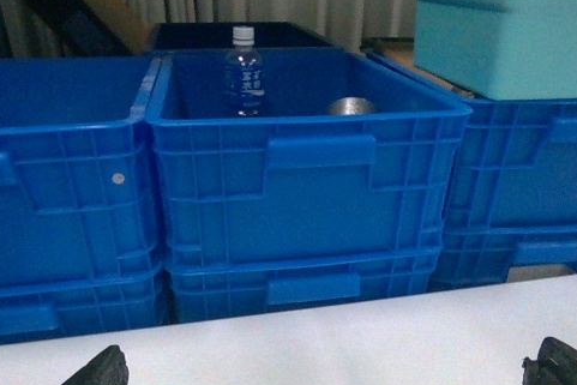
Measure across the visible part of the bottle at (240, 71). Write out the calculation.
Actual span ≈ 5.2 cm
Endpoints: (225, 72), (260, 70)
Span in pixels = √((260 - 225)² + (72 - 70)²) = 35 px
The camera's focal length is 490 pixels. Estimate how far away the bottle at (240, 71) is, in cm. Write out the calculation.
Depth = focal length · actual span / span in pixels = 490 · 5.2 / 35 = 72.8 cm
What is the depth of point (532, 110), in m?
0.520
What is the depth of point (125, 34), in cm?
122.2
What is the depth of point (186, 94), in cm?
79.4
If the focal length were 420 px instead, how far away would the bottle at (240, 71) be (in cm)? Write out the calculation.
Depth = focal length · actual span / span in pixels = 420 · 5.2 / 35 = 62.4 cm
